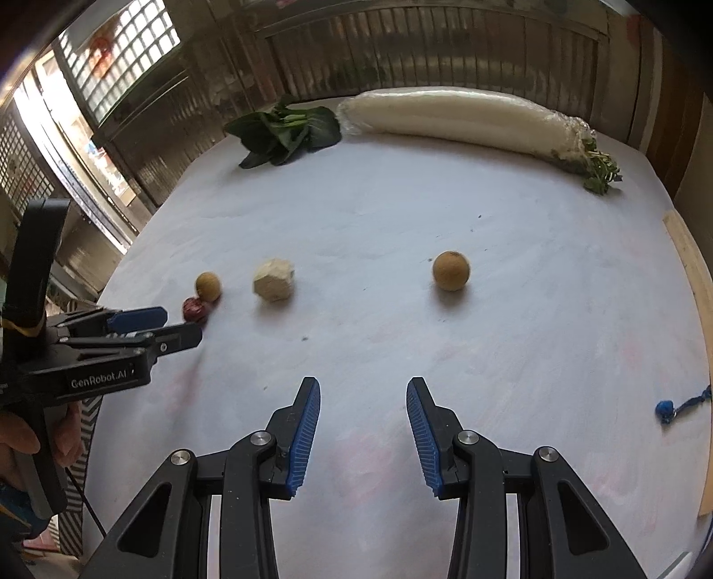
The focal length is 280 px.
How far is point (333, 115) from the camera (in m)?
0.303
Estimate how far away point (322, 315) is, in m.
0.179
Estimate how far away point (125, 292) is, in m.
0.265
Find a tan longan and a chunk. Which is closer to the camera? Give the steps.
Tan longan: pixel (451, 270), depth: about 15.5 cm
Chunk: pixel (273, 285), depth: about 18.0 cm
Compare the depths: 15.5 < 18.0
Closer: tan longan
